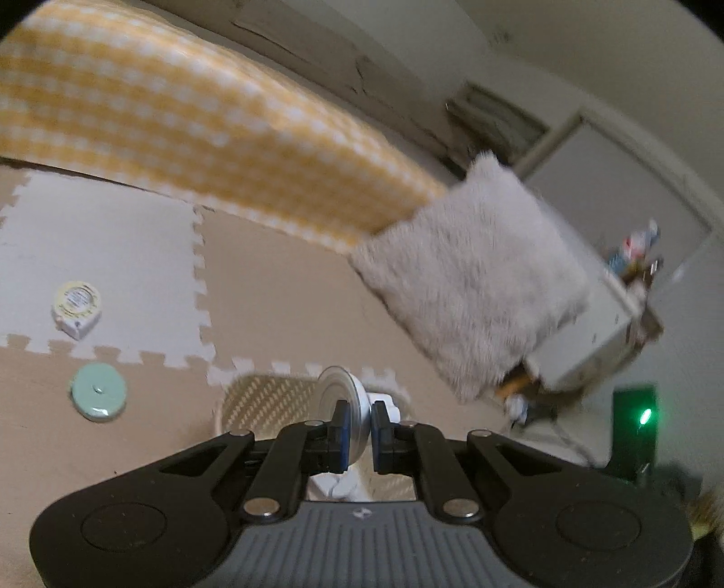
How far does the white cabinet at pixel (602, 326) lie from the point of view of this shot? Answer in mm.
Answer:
551 millimeters.
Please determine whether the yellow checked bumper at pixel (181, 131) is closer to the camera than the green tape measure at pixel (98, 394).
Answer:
No.
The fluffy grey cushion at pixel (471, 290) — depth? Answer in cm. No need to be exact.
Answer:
55 centimeters.
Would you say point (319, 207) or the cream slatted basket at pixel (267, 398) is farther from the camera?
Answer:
Point (319, 207).
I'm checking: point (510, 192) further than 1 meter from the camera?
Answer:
No.
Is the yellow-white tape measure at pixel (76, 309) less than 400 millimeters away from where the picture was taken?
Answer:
Yes.
